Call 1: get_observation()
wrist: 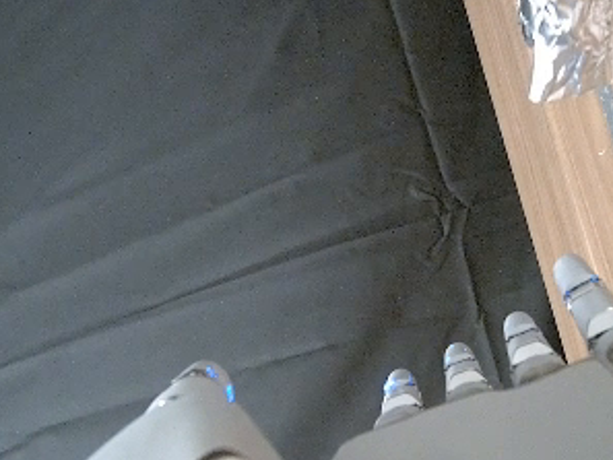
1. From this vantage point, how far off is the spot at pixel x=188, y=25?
approx. 66.6cm
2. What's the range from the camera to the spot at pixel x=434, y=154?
approx. 53.6cm
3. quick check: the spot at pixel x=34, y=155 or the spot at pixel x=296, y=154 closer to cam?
the spot at pixel x=296, y=154
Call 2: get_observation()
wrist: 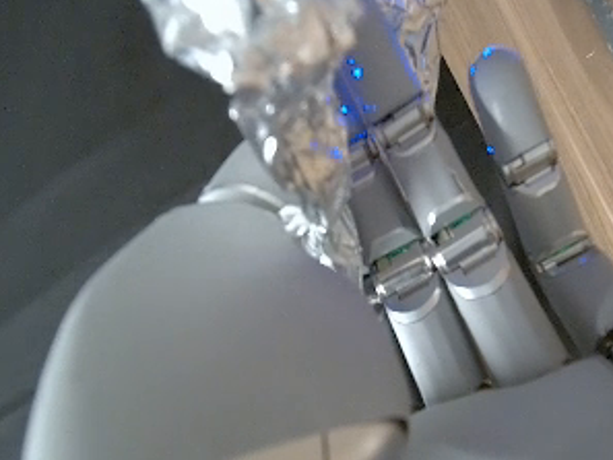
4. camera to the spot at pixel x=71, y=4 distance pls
approx. 60.3cm
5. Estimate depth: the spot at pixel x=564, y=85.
approx. 31.2cm
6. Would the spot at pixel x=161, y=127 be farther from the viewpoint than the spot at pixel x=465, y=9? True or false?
true
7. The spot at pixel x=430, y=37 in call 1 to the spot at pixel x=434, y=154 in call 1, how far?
approx. 13.3cm
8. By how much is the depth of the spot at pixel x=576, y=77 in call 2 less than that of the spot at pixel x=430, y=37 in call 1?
27.1cm
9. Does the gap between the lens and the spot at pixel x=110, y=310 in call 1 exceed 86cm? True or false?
false
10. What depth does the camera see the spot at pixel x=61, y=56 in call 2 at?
approx. 59.9cm
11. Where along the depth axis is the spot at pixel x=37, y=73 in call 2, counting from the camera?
approx. 60.3cm
